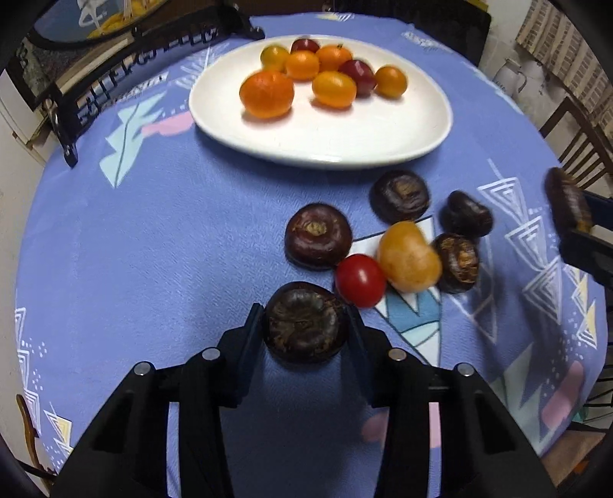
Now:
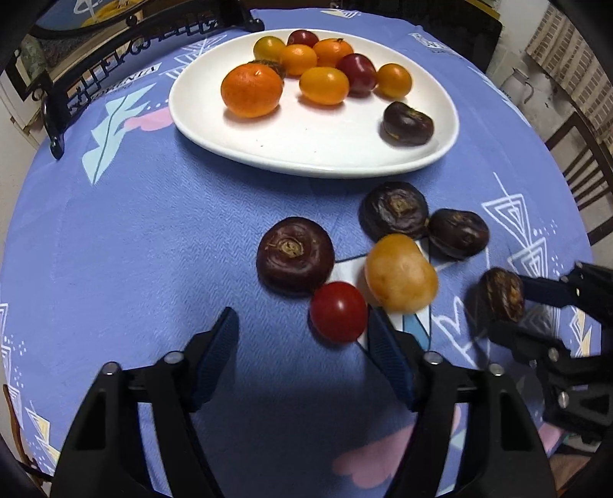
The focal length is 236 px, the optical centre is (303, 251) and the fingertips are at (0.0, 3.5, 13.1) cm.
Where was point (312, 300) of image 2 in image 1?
[336, 272]
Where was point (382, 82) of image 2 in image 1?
[381, 84]
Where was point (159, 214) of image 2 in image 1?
[185, 209]
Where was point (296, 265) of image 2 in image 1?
[321, 241]
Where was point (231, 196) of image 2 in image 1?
[255, 189]
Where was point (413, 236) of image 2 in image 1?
[418, 215]
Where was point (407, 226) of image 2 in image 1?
[412, 206]
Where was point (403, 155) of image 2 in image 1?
[405, 146]
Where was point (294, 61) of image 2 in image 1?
[298, 66]
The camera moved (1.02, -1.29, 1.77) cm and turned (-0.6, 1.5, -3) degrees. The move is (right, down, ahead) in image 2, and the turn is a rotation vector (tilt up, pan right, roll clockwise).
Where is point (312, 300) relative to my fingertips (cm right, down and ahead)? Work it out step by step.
In image 1: (336, 272)
Lens distortion: small
With the camera's turn undone = (336, 272) rotated by (0.6, -1.5, 3) degrees = (329, 271)
Shift in y = 271 − 300 = -29 px
Pixels from centre = 271 − 251 = 20 px
Depth = (focal length × move down − pixels from centre × move ahead) / shift = (236 × (-1.29) − 20 × 1.77) / (-29) = (-304.44 − 35.4) / (-29) = -339.84 / (-29) = 11.7 cm
Right of the camera = (x − centre x) × depth / focal length = (312 − 303) × 11.7 / 236 = 0.4 cm
Down from the camera = (y − centre y) × depth / focal length = (300 − 251) × 11.7 / 236 = 2.4 cm
Offset = (right, down, depth) − fingertips = (0.4, 2.4, 11.7) − (0.0, 3.5, 13.1) = (0.4, -1.1, -1.4) cm
Between the fingers? maybe
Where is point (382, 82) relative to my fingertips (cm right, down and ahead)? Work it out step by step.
In image 1: (381, 84)
Lens distortion: too large to triangulate
Depth by eye ≈ 16.7 cm
Right of the camera ≈ 7.3 cm
Down from the camera ≈ -15.5 cm
Offset = (right, down, depth) − fingertips = (7.3, -15.5, 16.7) − (0.0, 3.5, 13.1) = (7.3, -19.0, 3.6) cm
Between the fingers? no
